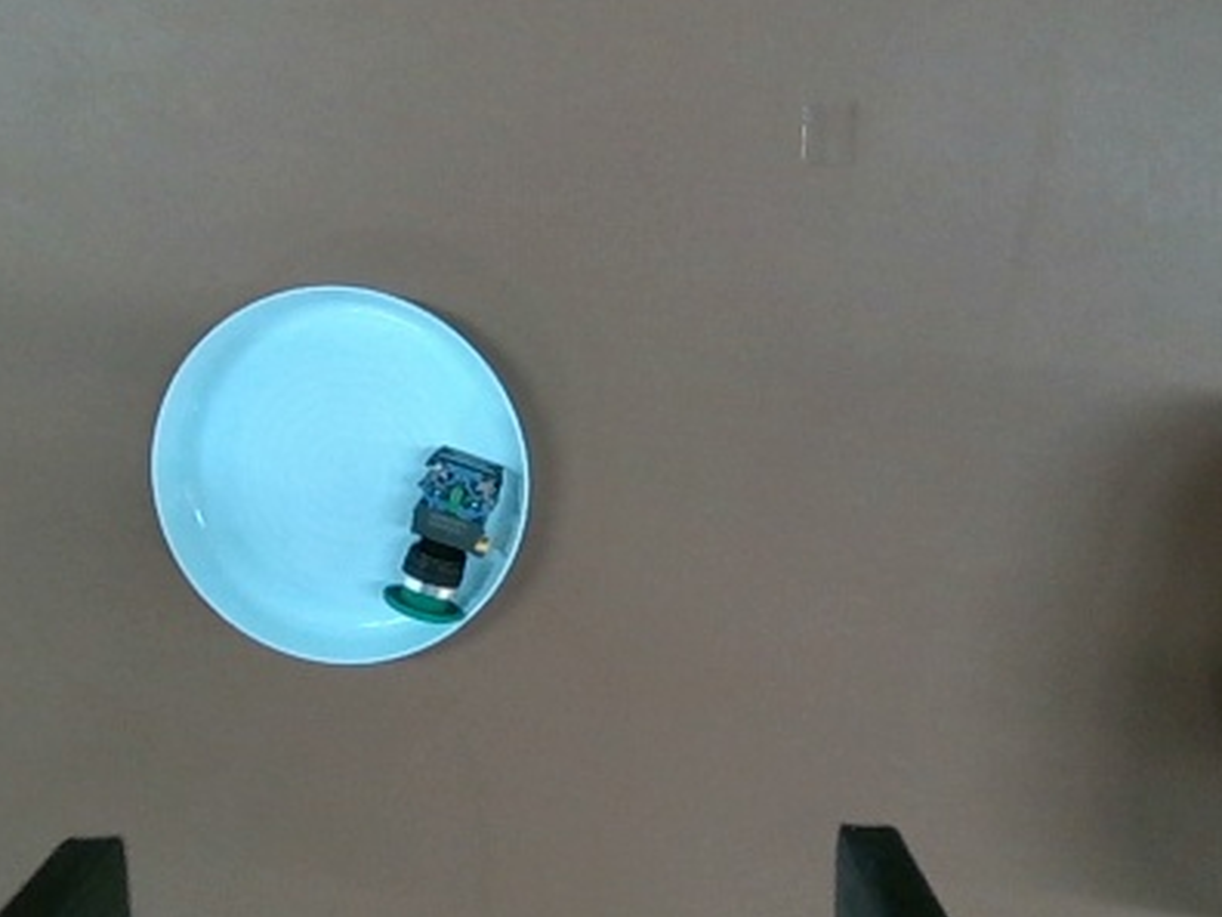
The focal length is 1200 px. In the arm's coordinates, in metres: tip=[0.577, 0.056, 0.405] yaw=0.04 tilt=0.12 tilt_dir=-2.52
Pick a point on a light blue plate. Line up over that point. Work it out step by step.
Light blue plate: pixel (303, 415)
Going straight down, the gripper lands at: (634, 394)
Gap right in the image ≈ -0.162 m
Gap up in the image ≈ -0.010 m
Image right, in the arm's axes = (cos(yaw), sin(yaw)) = (cos(0.04), sin(0.04)) = (0.999, 0.040)
Image up, in the arm's axes = (-sin(yaw), cos(yaw)) = (-0.040, 0.999)
Move = gap right × image right + gap up × image up = -0.162 × (0.999, 0.040) + (-0.010) × (-0.040, 0.999) = (-0.161, -0.016) m
New position = tip + move = (0.577, 0.056) + (-0.161, -0.016) = (0.416, 0.040) m
Distance to move = √((-0.161)² + (-0.016)²) = 0.162 m
Lined up already (within 0.02 m)? 0.162 ≥ 0.02, so no
